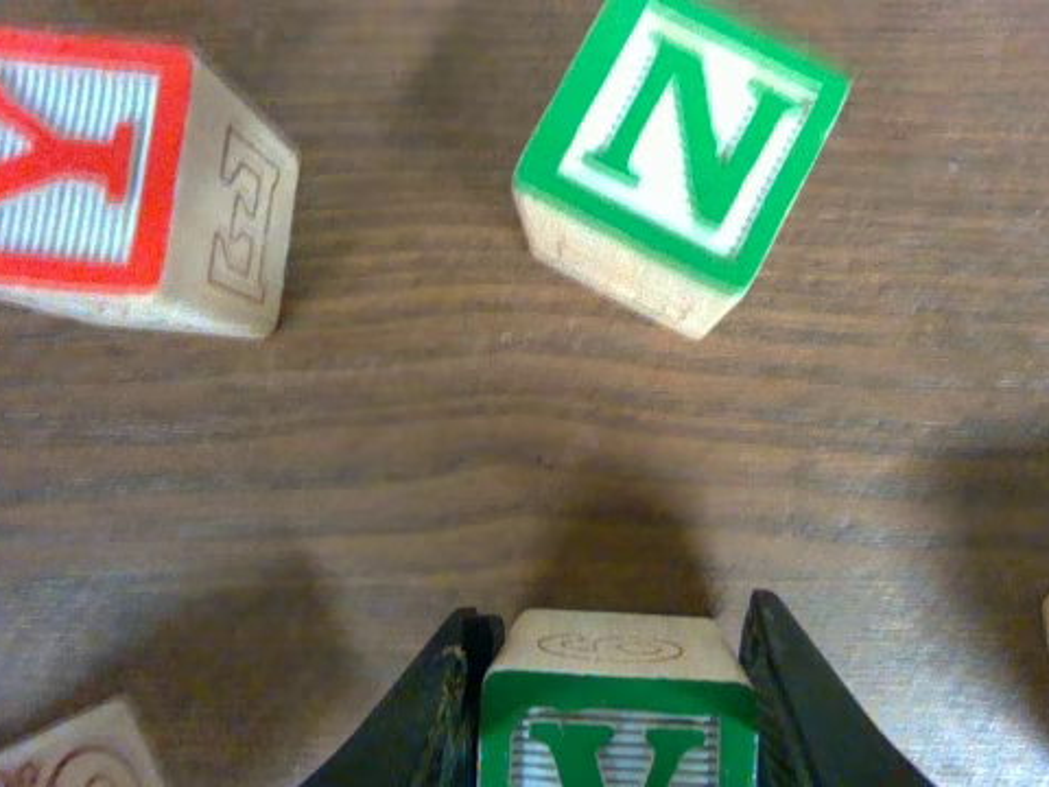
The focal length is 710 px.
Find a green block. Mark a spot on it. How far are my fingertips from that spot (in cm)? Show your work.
Where the fingertips would meet: pixel (592, 646), depth ~ 9.5 cm
Green block: pixel (674, 149), depth ~ 8.2 cm
Ahead = object depth - fingertip depth = 8.2 - 9.5 = -1.3 cm
Right of the fingertips ~ 1.0 cm
Down from the fingertips ~ -6.2 cm
Straight-line distance = sqrt(ahead**2 + right**2 + down**2) = sqrt((-1.3)**2 + 1.0**2 + (-6.2)**2) = 6.4 cm
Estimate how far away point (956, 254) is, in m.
0.112
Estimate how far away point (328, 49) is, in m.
0.115
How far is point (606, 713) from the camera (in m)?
0.073
